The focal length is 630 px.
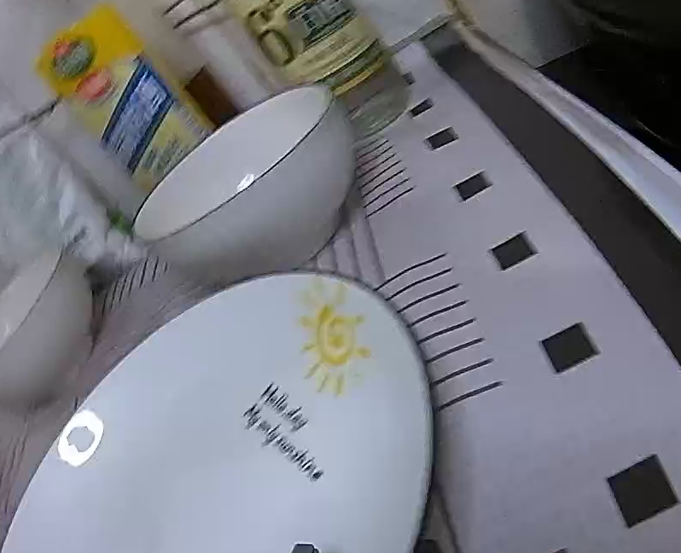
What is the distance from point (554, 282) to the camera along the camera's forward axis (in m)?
0.22

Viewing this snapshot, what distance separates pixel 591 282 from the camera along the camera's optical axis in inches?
8.13

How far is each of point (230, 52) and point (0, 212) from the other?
20.2cm

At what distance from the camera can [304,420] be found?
200mm

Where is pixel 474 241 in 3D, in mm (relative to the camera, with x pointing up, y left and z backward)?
(15, -54, -257)

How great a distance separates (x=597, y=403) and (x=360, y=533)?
0.258 feet

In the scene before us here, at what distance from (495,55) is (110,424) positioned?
0.31 m

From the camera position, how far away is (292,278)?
232 mm

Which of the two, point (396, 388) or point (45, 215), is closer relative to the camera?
point (396, 388)

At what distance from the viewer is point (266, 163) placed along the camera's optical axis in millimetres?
349

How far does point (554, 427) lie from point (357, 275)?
0.427 ft

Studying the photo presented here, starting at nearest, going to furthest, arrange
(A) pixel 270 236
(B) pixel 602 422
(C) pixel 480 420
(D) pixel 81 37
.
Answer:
(B) pixel 602 422
(C) pixel 480 420
(A) pixel 270 236
(D) pixel 81 37

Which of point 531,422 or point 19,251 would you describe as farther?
point 19,251

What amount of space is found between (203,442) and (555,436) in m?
0.13

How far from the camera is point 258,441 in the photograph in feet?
0.68

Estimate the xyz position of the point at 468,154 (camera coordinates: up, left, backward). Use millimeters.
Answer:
(62, -62, -307)

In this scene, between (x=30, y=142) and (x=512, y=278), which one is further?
(x=30, y=142)

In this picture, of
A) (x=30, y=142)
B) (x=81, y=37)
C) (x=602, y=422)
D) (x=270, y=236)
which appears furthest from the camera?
(x=30, y=142)

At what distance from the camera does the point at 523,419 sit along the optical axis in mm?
183

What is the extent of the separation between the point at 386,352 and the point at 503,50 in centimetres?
27.2

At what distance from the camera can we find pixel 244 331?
0.24 m

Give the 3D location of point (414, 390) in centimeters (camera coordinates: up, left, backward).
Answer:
(-3.2, -2.1, -17.9)

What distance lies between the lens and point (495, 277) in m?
0.23
